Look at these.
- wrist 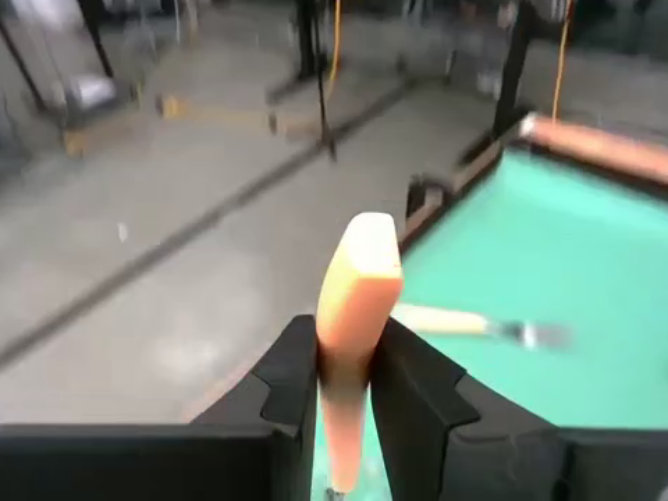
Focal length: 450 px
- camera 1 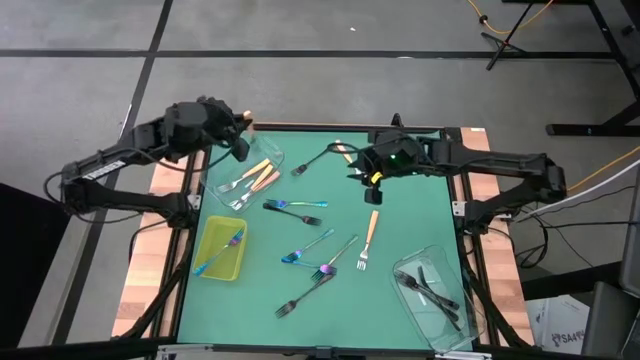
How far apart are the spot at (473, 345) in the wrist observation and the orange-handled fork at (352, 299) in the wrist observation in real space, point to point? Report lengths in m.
0.47
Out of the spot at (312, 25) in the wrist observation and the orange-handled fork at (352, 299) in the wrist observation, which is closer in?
orange-handled fork at (352, 299) in the wrist observation
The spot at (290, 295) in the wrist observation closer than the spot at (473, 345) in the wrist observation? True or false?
false
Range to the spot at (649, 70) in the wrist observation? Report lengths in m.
2.78
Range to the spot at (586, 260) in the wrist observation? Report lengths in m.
0.61
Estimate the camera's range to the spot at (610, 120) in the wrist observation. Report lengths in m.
2.43
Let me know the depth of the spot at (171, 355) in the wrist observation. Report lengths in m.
1.50
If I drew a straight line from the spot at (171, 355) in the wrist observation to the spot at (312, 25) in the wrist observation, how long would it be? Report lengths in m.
2.23
